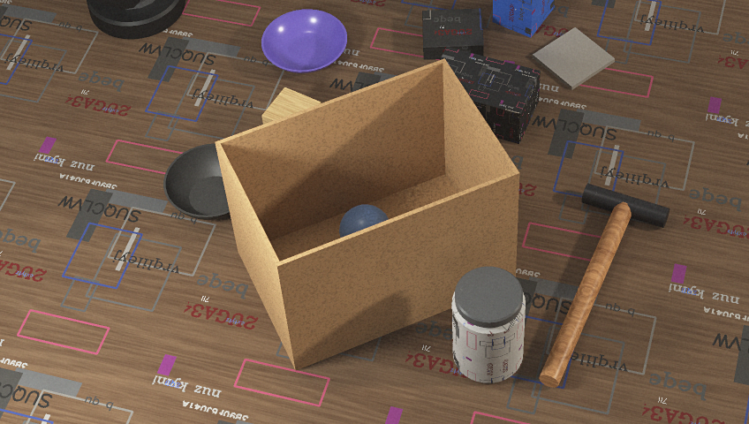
Can you estimate how far the jar at (488, 324) is from pixel (470, 163) in feet? Answer in JSON.
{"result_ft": 0.8}

How far is the tile at (573, 58) from where the picture was taken in feet? Answer in JSON.
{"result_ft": 7.0}

How far is the box at (452, 32) from where the picture was taken in feet? Answer in JSON.
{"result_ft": 7.0}

Relative to the camera, is the bowl at (304, 41) nearer than the jar at (488, 324)? Answer in JSON.
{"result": false}

